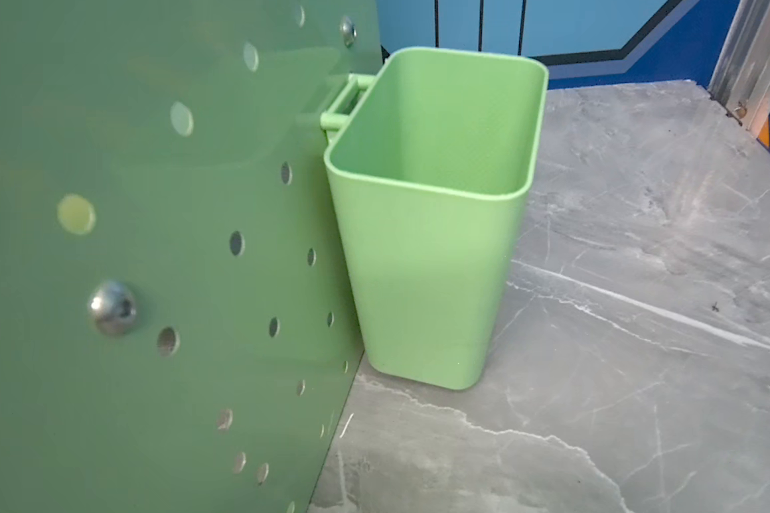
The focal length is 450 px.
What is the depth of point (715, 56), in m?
0.402
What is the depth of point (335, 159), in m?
0.134
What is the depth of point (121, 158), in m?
0.076
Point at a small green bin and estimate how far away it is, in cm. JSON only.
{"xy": [432, 150], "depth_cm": 20.2}
